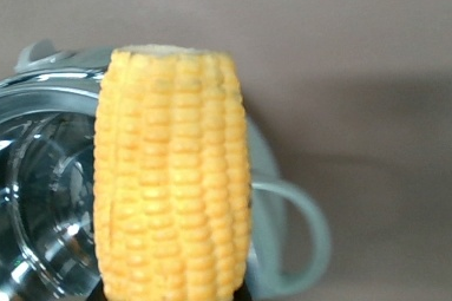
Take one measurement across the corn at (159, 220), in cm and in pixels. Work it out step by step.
Real size ≈ 4.2 cm
Edge pixels: (93, 220), (250, 220)
Size in pixels = 250 - 93 = 157 px
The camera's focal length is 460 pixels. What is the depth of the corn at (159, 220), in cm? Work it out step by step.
Depth = focal length * real size / size in pixels = 460 * 4.2 / 157 = 12.3 cm
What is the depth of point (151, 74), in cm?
11.5
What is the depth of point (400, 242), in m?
0.367
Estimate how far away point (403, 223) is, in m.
0.363
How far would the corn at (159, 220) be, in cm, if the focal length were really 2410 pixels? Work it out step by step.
Depth = focal length * real size / size in pixels = 2410 * 4.2 / 157 = 64.5 cm
